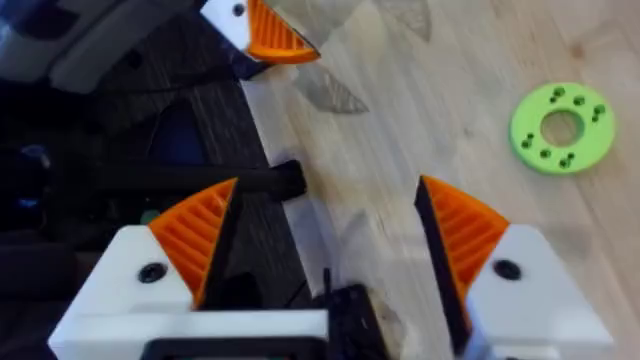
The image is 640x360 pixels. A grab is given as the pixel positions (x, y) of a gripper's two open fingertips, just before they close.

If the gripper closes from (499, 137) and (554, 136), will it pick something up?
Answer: Yes

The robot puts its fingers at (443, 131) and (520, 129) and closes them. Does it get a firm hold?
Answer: No

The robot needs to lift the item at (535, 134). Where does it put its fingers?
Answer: [[523, 88], [556, 129]]

